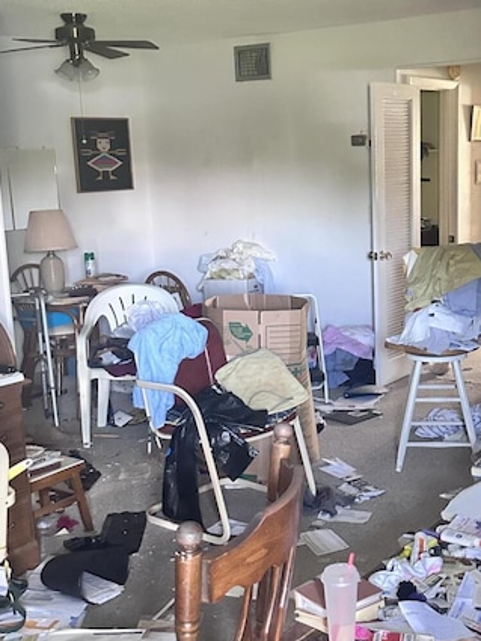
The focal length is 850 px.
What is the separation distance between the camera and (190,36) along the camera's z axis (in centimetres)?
618

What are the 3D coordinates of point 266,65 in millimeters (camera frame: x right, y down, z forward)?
(191, -1828, 6108)

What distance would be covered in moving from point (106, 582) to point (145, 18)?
3.65m

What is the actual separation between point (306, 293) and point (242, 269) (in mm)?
513

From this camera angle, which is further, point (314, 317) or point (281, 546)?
point (314, 317)

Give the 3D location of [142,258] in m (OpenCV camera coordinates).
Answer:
(-0.77, -0.49, 6.91)

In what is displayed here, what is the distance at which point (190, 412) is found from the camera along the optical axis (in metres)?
3.29

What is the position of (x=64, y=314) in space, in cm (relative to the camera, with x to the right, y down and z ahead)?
(-110, -4, 551)

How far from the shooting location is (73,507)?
12.7 ft

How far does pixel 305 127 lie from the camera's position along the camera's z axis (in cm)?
602

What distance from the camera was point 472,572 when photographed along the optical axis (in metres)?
2.17

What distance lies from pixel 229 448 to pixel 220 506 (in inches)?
12.4

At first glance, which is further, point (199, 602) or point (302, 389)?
point (302, 389)

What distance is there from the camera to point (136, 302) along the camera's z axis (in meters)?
4.60

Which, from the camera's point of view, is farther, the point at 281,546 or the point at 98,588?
the point at 98,588

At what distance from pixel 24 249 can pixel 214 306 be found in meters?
2.03

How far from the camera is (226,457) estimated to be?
3.38 metres

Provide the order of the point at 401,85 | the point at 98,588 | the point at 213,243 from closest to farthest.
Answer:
the point at 98,588
the point at 401,85
the point at 213,243

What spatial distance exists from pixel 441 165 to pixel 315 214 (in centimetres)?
161

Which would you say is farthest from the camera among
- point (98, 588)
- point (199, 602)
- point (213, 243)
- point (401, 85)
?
point (213, 243)

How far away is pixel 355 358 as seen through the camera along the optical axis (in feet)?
18.9

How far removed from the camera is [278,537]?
4.53 feet

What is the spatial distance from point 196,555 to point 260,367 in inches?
91.2
